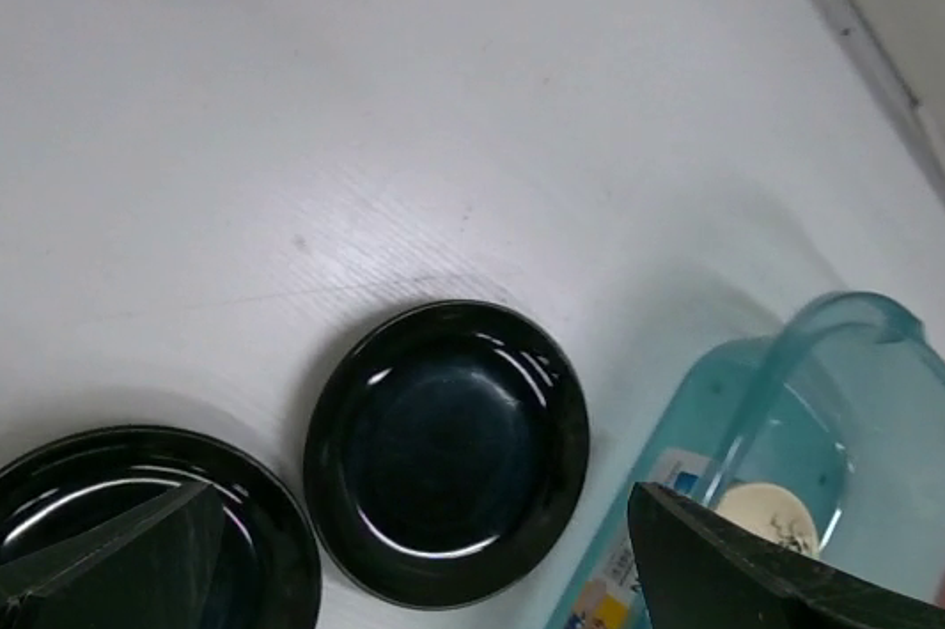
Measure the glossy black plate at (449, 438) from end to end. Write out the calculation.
True size ≈ 14.5 cm
Edges: (377, 591), (516, 314)
Apparent size = √((516 - 377)² + (591 - 314)²) = 310 px
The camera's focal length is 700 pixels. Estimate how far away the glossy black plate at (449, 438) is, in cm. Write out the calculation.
Depth = focal length · true size / apparent size = 700 · 14.5 / 310 = 32.7 cm
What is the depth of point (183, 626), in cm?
13.2
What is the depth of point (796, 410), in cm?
44.9
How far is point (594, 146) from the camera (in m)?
0.353
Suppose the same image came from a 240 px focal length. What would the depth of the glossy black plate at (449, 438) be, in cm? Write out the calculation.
Depth = focal length · true size / apparent size = 240 · 14.5 / 310 = 11.2 cm
